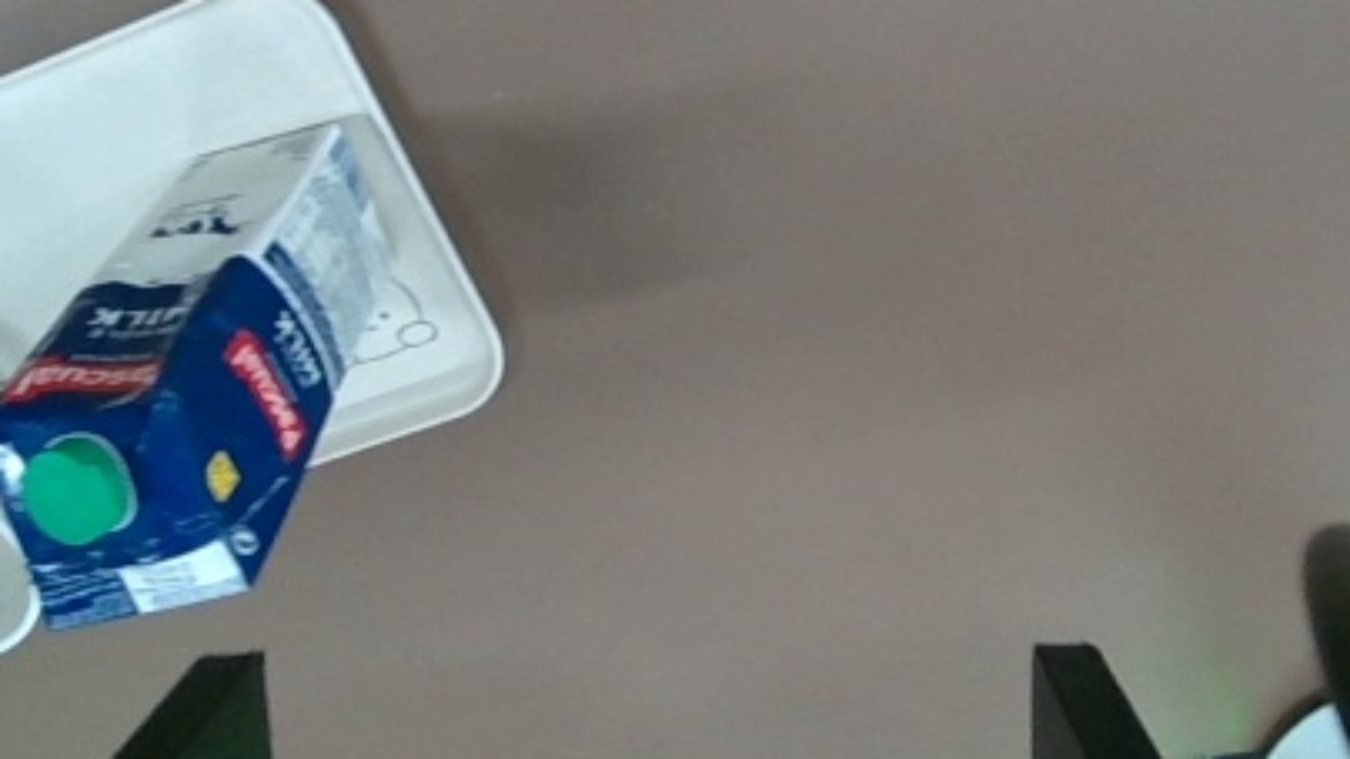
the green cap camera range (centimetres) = 38.1
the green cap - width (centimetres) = 3.3
